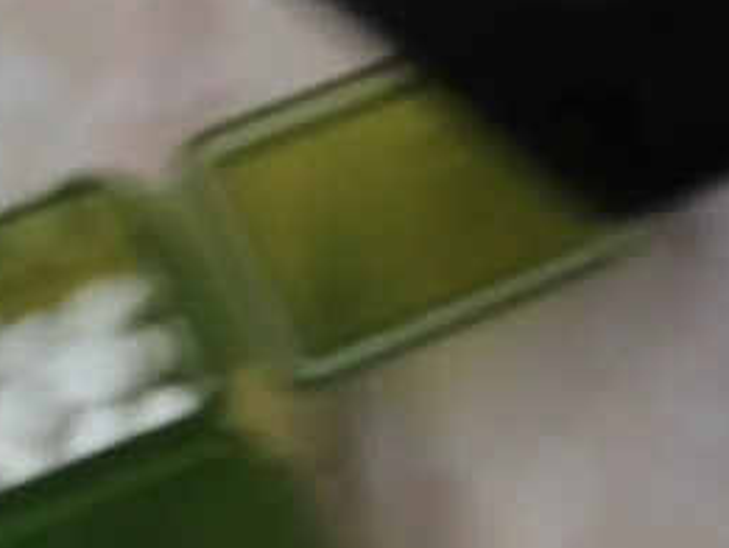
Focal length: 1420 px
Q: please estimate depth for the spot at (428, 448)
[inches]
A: 5.8 in
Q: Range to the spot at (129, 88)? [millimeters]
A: 163 mm
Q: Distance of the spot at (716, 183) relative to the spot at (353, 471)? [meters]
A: 0.075 m
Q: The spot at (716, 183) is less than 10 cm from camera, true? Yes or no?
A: yes
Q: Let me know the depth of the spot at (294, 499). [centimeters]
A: 12.0 cm
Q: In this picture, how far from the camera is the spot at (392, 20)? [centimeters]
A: 7.4 cm
